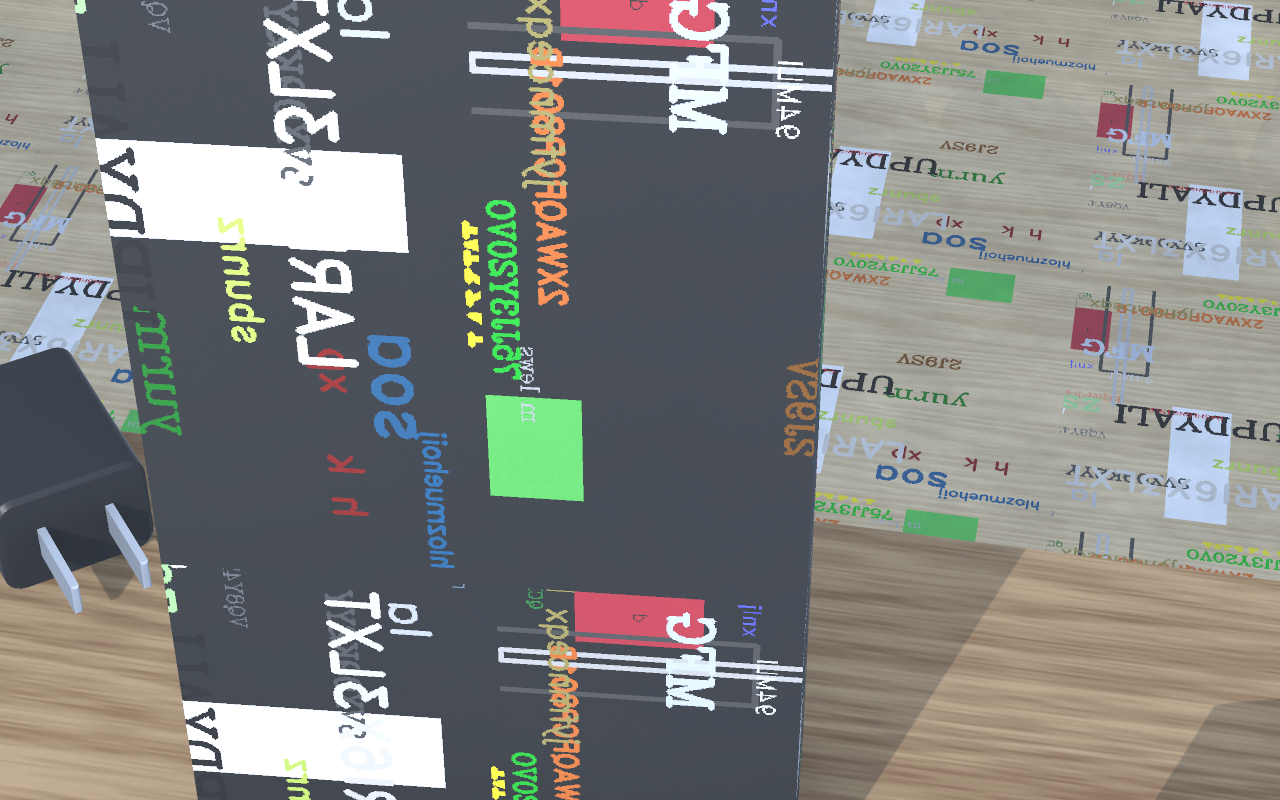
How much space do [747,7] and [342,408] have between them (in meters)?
0.09

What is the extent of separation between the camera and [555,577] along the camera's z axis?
39.6 cm

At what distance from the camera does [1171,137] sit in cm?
200.8

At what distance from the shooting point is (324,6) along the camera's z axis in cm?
33.8

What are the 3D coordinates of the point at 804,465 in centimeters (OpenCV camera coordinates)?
(2.2, 0.9, 37.8)

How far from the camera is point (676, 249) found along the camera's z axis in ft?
1.17

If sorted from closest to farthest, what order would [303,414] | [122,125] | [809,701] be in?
1. [122,125]
2. [303,414]
3. [809,701]

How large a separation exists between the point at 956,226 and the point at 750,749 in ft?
5.03

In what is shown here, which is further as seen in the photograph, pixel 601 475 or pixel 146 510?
pixel 146 510

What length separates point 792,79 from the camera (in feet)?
1.11

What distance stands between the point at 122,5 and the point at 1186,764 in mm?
226

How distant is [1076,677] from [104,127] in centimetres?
20.8

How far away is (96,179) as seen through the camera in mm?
1971

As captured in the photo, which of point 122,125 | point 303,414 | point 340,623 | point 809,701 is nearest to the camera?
point 122,125

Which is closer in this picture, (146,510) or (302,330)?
(302,330)

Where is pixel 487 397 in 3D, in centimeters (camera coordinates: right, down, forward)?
(-2.1, 0.0, 37.6)

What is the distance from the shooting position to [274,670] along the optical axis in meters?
0.41

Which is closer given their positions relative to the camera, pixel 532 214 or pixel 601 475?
pixel 532 214

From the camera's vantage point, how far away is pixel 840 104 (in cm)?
204.2

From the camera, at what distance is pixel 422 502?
39.0cm

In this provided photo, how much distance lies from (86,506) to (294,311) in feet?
0.45

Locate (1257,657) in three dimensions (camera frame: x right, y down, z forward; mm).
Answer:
(108, 45, 483)

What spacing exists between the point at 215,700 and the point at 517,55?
0.13 meters
